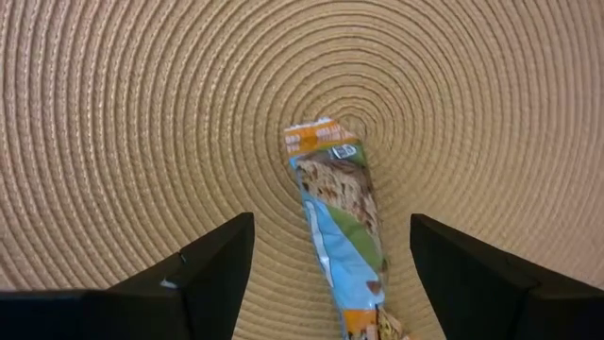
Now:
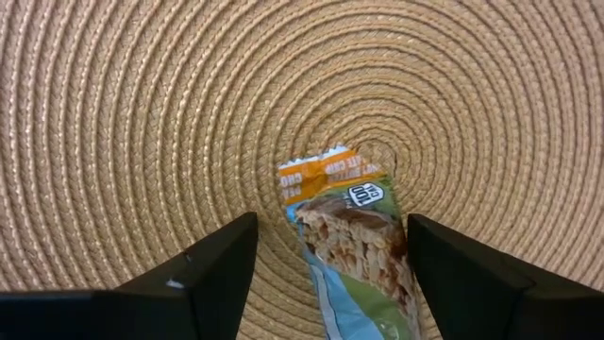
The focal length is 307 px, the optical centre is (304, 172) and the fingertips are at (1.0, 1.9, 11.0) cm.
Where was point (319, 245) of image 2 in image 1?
[311, 184]
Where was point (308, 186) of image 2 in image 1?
[304, 144]
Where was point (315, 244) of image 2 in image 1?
[309, 183]
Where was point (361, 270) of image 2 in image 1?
[341, 202]
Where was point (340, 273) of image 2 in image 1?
[326, 204]
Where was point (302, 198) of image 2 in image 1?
[300, 152]
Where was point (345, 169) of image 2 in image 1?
[330, 133]
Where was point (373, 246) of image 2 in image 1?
[349, 186]
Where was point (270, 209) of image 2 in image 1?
[275, 166]
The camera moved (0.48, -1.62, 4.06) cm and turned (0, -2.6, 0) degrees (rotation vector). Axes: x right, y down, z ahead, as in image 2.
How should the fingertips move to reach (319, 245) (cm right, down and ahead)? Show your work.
Match in image 1: (311, 184)
Lens distortion: small
With the camera's turn undone = (311, 184) rotated by (0, 2.6, 0) degrees = (325, 184)
Shift in y = 184 - 245 = -61 px
Pixels from centre = 184 - 172 = 12 px
Depth = (focal length * move down - pixels from centre * move ahead) / shift = (307 * (-1.62) - 12 * 4.06) / (-61) = (-497.34 - 48.72) / (-61) = -546.06 / (-61) = 9.0 cm
Right of the camera = (x - centre x) * depth / focal length = (319 - 304) * 9.0 / 307 = 0.4 cm
Down from the camera = (y - centre y) * depth / focal length = (245 - 172) * 9.0 / 307 = 2.1 cm
Offset = (right, down, depth) - fingertips = (0.4, 2.1, 9.0) - (1.0, 1.9, 11.0) = (-0.6, 0.2, -2.0) cm
Between the fingers? yes
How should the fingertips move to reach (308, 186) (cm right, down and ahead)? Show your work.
Match in image 1: (304, 144)
Lens distortion: small
With the camera's turn undone = (304, 144) rotated by (0, 2.6, 0) degrees = (318, 144)
Shift in y = 144 - 186 = -42 px
Pixels from centre = 144 - 172 = -28 px
Depth = (focal length * move down - pixels from centre * move ahead) / shift = (307 * (-1.62) - (-28) * 4.06) / (-42) = (-497.34 - (-113.68)) / (-42) = -383.66 / (-42) = 9.1 cm
Right of the camera = (x - centre x) * depth / focal length = (308 - 304) * 9.1 / 307 = 0.1 cm
Down from the camera = (y - centre y) * depth / focal length = (186 - 172) * 9.1 / 307 = 0.4 cm
Offset = (right, down, depth) - fingertips = (0.1, 0.4, 9.1) - (1.0, 1.9, 11.0) = (-0.9, -1.5, -1.9) cm
Between the fingers? no
